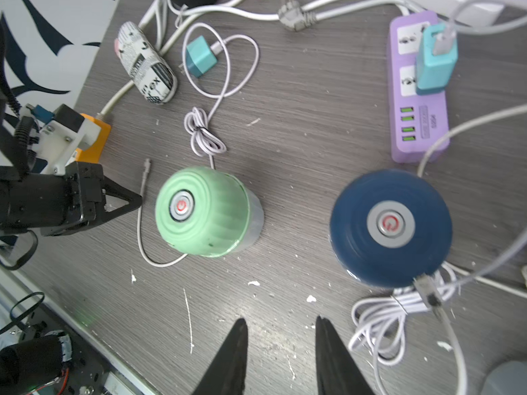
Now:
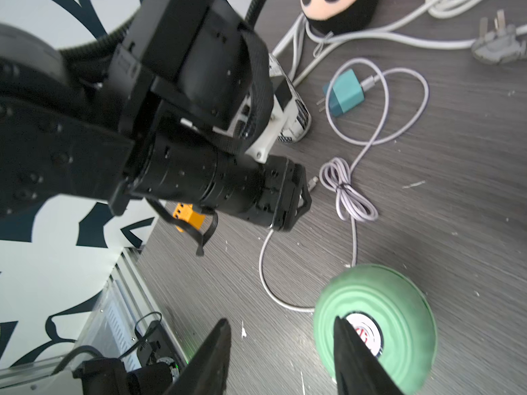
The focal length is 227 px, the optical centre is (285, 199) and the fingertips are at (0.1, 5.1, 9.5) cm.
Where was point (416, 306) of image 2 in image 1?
[228, 186]
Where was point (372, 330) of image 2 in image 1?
[188, 199]
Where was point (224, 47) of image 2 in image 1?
out of view
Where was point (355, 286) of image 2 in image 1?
[181, 173]
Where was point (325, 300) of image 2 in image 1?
[161, 192]
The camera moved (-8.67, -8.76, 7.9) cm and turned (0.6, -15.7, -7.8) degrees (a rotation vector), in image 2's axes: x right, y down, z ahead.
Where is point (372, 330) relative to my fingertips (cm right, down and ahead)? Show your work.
In image 1: (188, 199)
Lens distortion: small
With the camera's turn undone = (188, 199) rotated by (-0.6, 15.7, 7.8) degrees = (256, 193)
Shift in y = 193 - 330 = -137 px
Pixels from centre = 193 - 199 = -6 px
Depth = (focal length × move down - pixels from centre × move ahead) / shift = (227 × (-8.76) - (-6) × 7.9) / (-137) = (-1988.52 - (-47.4)) / (-137) = -1941.12 / (-137) = 14.2 cm
Right of the camera ≈ 5.5 cm
Down from the camera ≈ 7.6 cm
Offset = (right, down, depth) - fingertips = (5.5, 7.6, 14.2) - (0.1, 5.1, 9.5) = (5.4, 2.5, 4.7) cm
Is that point where the fingertips would close? no
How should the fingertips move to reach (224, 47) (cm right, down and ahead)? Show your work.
In image 1: out of view, so can't triangulate
Estimated depth ≈ 12.3 cm
Right of the camera ≈ -3.3 cm
Down from the camera ≈ -7.7 cm
Offset = (right, down, depth) - fingertips = (-3.3, -7.7, 12.3) - (0.1, 5.1, 9.5) = (-3.4, -12.8, 2.8) cm
Is that point where the fingertips would close? no
